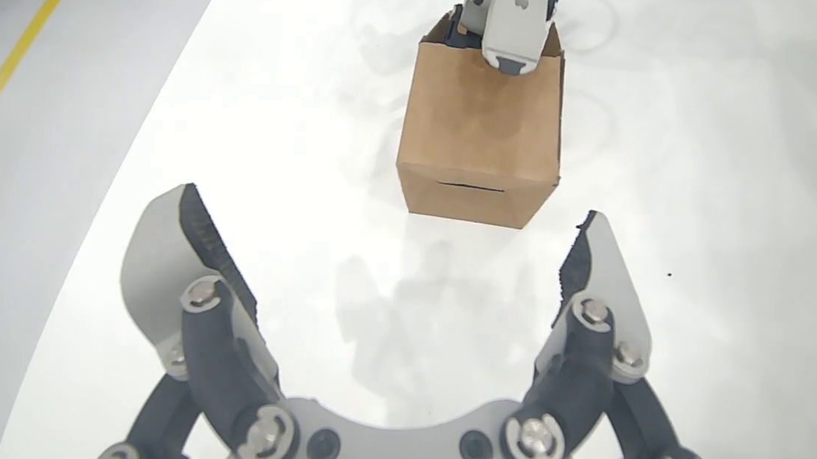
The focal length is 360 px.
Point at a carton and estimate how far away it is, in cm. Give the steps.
Position in the image: (481, 133)
Edges: (406, 112), (560, 130)
Apparent span = sqrt((560 - 406)^2 + (130 - 112)^2) = 155 px
Physical span ≈ 8.0 cm
Depth = focal length * physical span / apparent span = 360 * 8.0 / 155 = 18.6 cm
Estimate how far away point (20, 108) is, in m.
1.190
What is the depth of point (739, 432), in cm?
19.2
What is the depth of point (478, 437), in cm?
5.8
